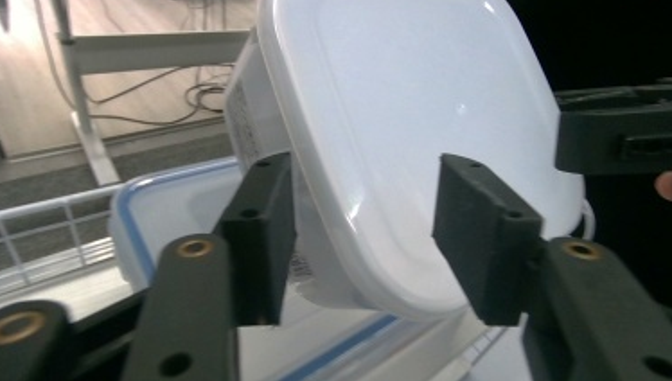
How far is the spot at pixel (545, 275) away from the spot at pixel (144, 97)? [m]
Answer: 2.068 m
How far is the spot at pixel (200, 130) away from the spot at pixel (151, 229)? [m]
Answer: 1.724 m
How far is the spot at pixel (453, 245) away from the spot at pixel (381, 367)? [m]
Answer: 0.142 m
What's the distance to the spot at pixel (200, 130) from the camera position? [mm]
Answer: 1779 mm
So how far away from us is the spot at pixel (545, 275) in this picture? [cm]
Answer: 6.8 cm
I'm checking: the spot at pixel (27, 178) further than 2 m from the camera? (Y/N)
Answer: N
